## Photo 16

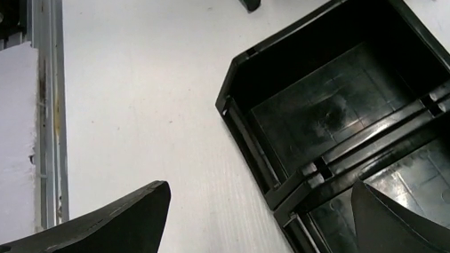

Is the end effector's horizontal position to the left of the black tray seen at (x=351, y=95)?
Yes
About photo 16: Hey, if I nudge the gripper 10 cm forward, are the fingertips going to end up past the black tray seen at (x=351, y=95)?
No
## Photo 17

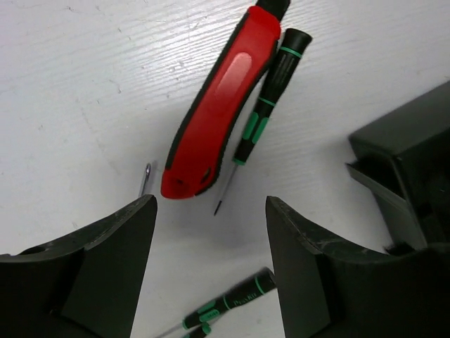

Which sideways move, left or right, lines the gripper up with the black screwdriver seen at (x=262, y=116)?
Right
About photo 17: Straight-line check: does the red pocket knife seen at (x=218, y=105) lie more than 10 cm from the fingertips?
No
